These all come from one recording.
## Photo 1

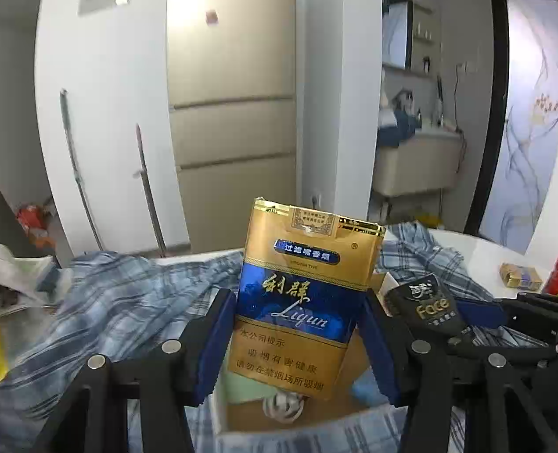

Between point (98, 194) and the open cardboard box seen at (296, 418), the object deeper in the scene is point (98, 194).
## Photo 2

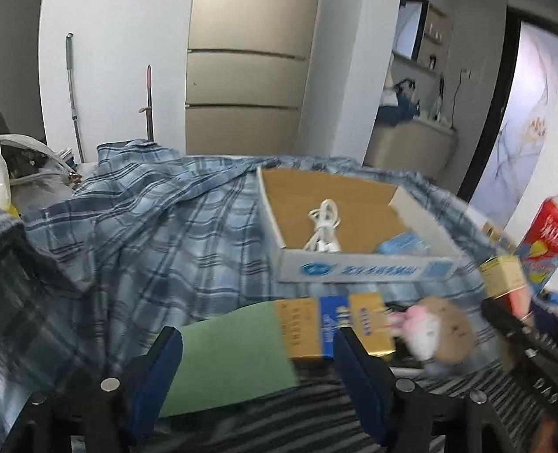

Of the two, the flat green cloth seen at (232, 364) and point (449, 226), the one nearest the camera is the flat green cloth seen at (232, 364).
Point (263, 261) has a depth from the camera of 26.6 centimeters.
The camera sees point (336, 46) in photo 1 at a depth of 109.3 centimeters.
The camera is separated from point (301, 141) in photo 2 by 177.4 centimeters.
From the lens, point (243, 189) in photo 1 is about 116.2 centimeters away.
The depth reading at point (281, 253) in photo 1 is 11.5 centimeters.
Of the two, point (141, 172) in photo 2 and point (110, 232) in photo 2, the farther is point (141, 172) in photo 2.
